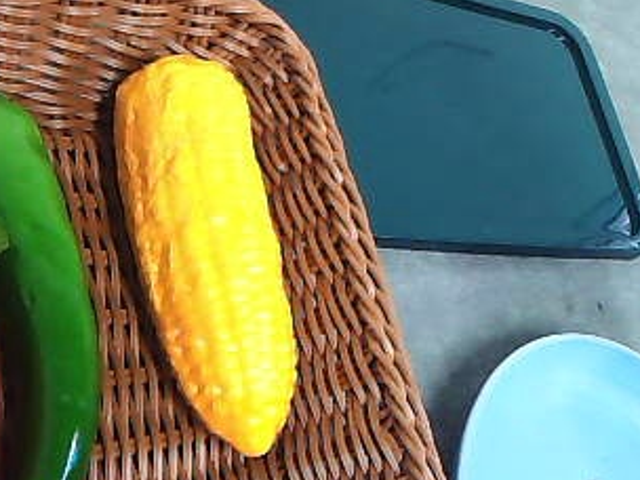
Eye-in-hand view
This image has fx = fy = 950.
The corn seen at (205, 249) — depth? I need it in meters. Roughly 0.309 meters
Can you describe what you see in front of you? A yellow ear of corn lies on a brown wicker surface, with a glossy green object partly in view at the left edge. To the right, a dark teal tray-like object and a light blue rounded dish rest on a grey surface.
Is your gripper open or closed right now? Can't tell, it's not in view.
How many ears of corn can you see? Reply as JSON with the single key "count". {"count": 1}
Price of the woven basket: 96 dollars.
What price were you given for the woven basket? The woven basket's price is 96 dollars.
